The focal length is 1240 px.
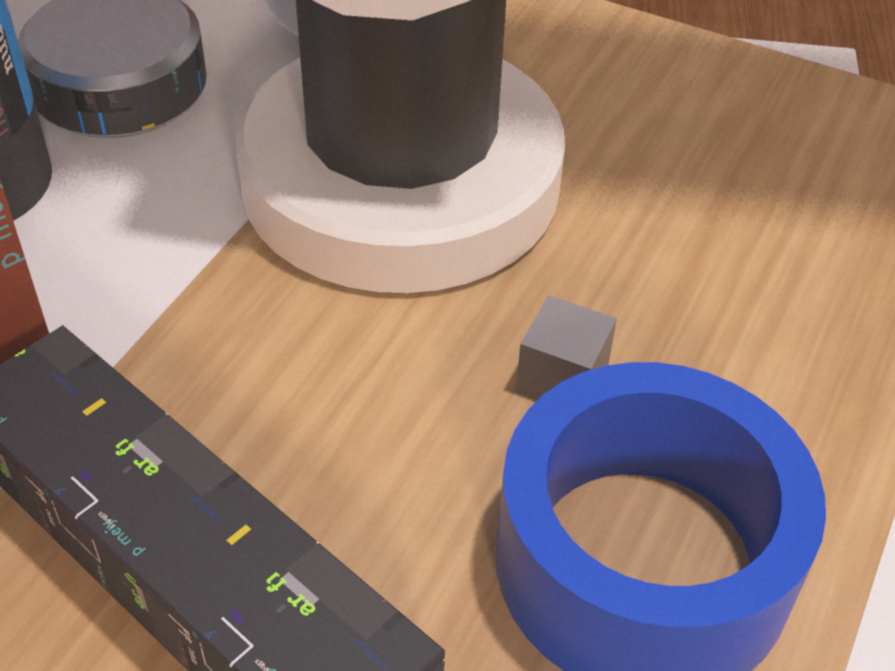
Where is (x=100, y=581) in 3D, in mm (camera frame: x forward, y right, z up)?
(424, -118, -84)

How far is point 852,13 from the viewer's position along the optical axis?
215.4 cm

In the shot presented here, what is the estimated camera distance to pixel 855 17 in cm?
214.6

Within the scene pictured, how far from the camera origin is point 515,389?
49.1cm

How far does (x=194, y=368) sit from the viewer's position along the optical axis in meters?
0.494

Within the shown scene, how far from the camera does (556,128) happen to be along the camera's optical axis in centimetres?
54.5

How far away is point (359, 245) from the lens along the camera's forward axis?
0.501 m

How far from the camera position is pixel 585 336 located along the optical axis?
472 mm

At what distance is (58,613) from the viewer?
1.378 ft

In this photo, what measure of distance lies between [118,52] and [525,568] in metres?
0.326

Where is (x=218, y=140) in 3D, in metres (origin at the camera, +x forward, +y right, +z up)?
(0.590, -0.108, 0.093)

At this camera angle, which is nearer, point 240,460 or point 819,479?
point 819,479

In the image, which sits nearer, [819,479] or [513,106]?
[819,479]

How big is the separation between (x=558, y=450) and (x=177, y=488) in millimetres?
128

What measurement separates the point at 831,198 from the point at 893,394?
0.116 meters

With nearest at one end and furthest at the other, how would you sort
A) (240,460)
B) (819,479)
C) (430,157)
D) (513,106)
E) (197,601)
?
(197,601) < (819,479) < (240,460) < (430,157) < (513,106)

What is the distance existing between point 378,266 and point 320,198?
3.7cm
